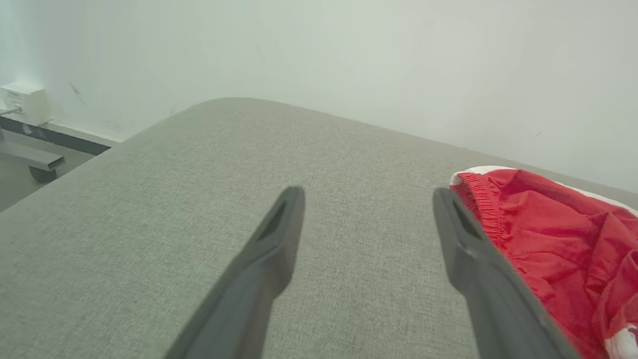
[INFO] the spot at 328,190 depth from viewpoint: 32 cm
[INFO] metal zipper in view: No
